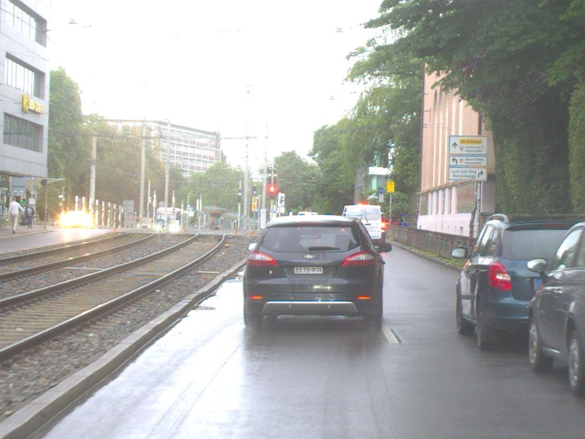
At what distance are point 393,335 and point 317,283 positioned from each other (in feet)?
4.45

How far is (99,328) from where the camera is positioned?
71.2ft

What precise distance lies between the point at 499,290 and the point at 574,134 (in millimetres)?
31838

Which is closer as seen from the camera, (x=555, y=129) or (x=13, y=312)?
(x=13, y=312)

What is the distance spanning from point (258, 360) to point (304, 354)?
0.58m

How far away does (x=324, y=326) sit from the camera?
21701 millimetres

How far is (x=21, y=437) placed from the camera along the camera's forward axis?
10965 millimetres

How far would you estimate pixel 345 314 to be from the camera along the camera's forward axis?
22.3 meters

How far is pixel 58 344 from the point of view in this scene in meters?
18.5

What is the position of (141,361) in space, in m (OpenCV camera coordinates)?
(-1.54, 1.44, 17.71)

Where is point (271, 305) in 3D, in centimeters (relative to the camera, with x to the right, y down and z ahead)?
(-26, 106, 2153)

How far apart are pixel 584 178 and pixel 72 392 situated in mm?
37839

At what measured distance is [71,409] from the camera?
42.5 ft

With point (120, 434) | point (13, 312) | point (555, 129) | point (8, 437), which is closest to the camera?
point (8, 437)

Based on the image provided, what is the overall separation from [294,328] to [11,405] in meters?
9.09

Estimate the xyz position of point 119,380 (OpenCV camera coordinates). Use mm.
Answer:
(-1564, 1441, 15718)

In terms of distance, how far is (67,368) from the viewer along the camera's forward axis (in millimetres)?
16140

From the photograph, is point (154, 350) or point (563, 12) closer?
point (154, 350)

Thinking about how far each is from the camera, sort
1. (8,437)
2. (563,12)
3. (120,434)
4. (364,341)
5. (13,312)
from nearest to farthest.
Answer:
(8,437) → (120,434) → (364,341) → (13,312) → (563,12)

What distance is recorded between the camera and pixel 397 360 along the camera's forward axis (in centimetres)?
1764

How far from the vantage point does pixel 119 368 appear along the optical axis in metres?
15.9

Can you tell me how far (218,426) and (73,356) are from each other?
16.1 feet

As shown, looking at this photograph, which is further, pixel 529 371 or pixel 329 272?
pixel 329 272
